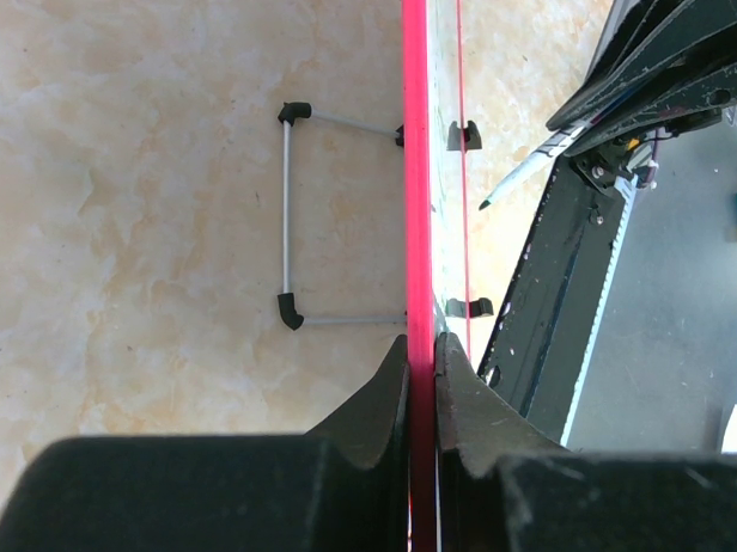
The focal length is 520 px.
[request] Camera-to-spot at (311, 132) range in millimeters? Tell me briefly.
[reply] Approximately 381 millimetres.
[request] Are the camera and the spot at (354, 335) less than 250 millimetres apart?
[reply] No
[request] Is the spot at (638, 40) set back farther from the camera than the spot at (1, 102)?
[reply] No
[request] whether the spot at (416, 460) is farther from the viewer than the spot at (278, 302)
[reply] No
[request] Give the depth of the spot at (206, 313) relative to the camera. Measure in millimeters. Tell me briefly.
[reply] Depth: 328 millimetres.
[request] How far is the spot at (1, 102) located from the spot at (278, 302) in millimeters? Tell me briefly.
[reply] ~180 millimetres
